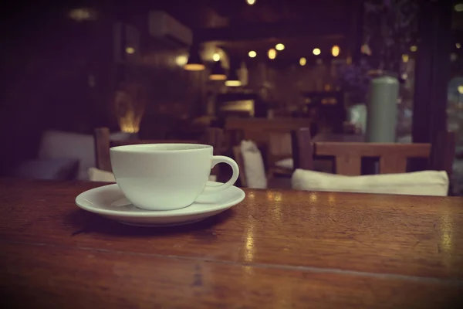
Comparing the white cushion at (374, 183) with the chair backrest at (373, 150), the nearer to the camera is the white cushion.
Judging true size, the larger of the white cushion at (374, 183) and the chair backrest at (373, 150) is the chair backrest.
